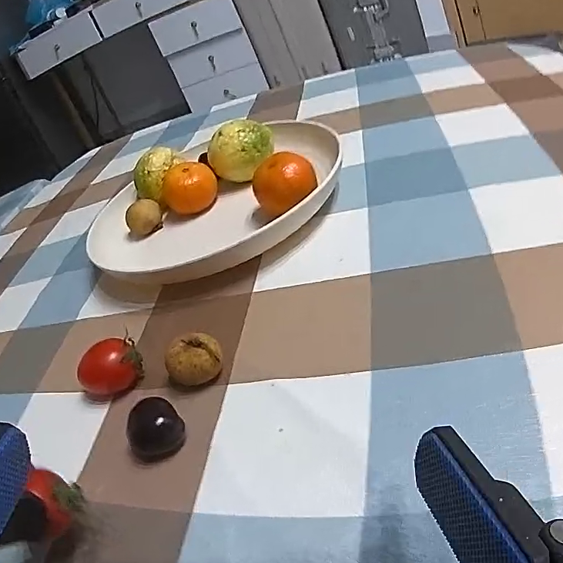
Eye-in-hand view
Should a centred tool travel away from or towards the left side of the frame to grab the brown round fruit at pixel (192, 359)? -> towards
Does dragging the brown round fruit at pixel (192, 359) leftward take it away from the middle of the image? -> yes
